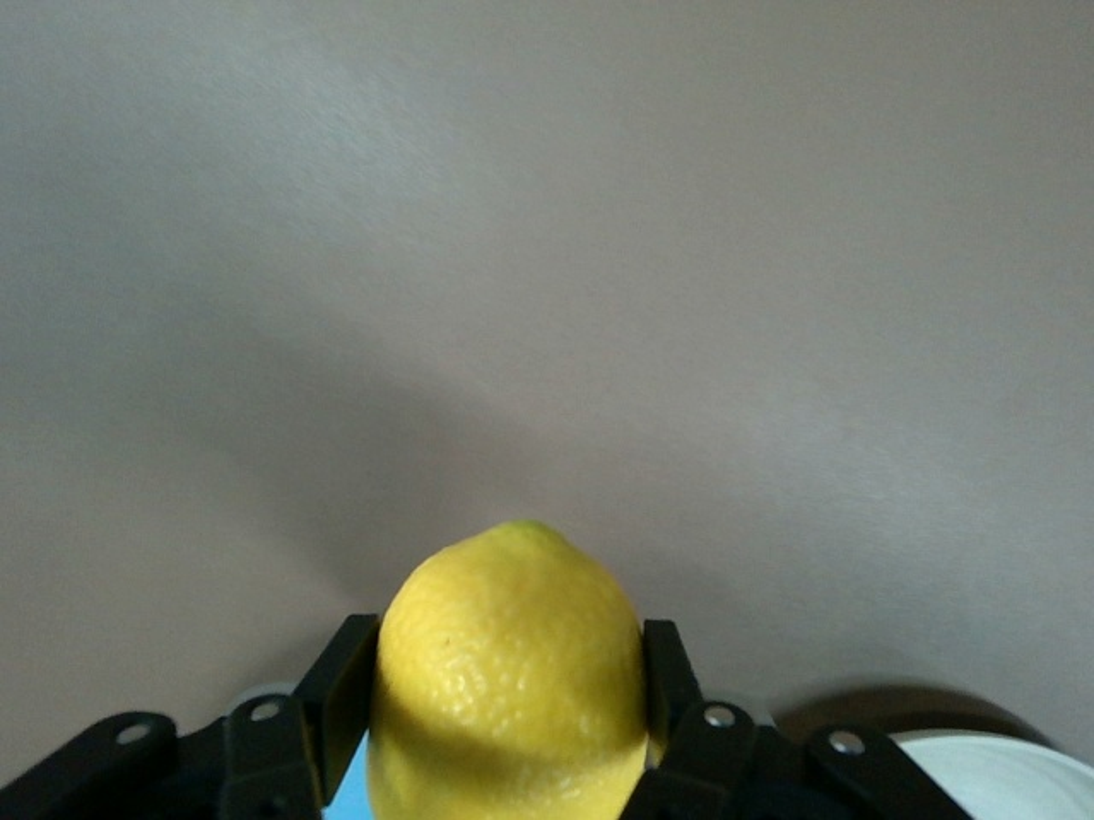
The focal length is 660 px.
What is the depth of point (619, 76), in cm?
23.9
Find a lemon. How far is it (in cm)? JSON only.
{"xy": [506, 675], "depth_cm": 12.2}
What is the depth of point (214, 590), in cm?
26.5
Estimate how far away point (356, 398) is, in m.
0.255
